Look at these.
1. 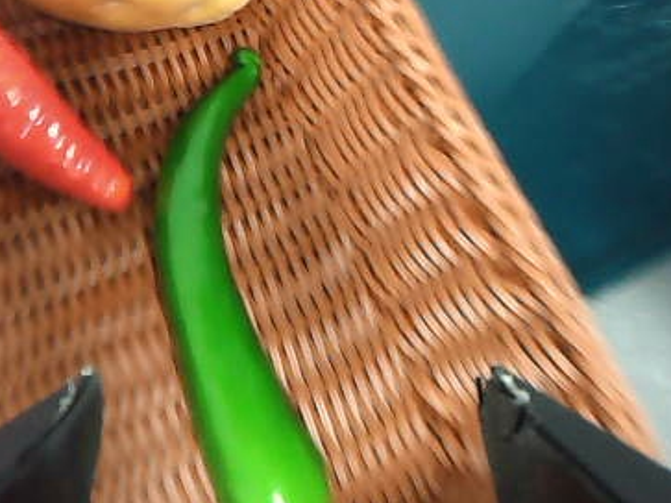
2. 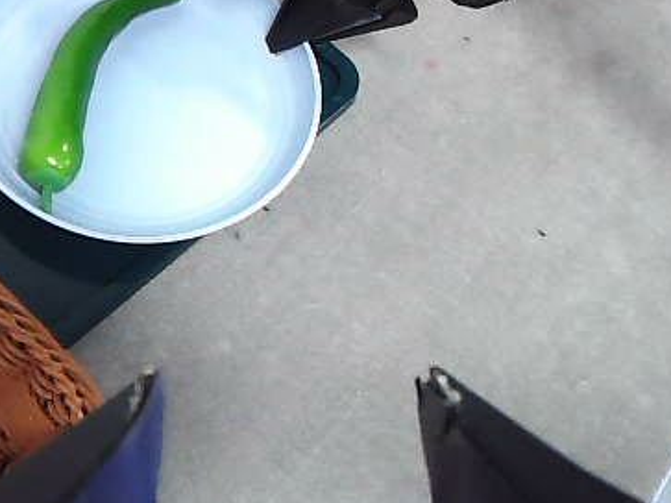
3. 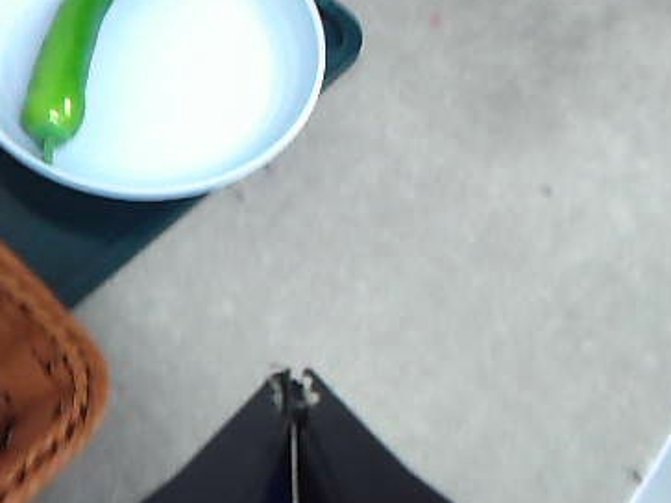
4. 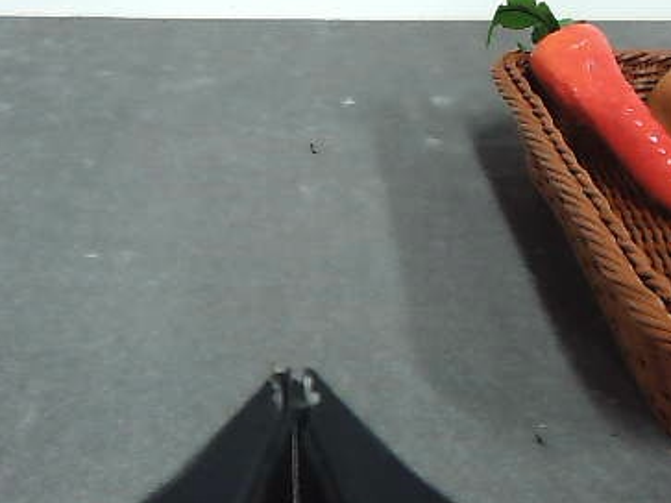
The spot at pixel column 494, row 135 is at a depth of 21in.
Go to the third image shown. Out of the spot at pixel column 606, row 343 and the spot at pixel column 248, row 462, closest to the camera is the spot at pixel column 248, row 462.
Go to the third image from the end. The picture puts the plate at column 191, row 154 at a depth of 19in.
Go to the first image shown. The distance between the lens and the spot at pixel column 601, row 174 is 13in.
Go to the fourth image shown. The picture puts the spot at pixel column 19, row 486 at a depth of 11in.
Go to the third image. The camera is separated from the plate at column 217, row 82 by 19in.
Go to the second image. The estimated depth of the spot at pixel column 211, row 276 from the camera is 18in.
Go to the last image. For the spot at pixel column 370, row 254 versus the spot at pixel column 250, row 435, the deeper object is the spot at pixel column 370, row 254.
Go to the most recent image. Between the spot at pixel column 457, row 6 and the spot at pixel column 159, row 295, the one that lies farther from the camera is the spot at pixel column 457, row 6.
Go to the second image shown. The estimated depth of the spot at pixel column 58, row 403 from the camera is 14in.
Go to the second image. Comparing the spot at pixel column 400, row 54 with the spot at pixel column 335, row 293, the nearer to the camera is the spot at pixel column 335, row 293.
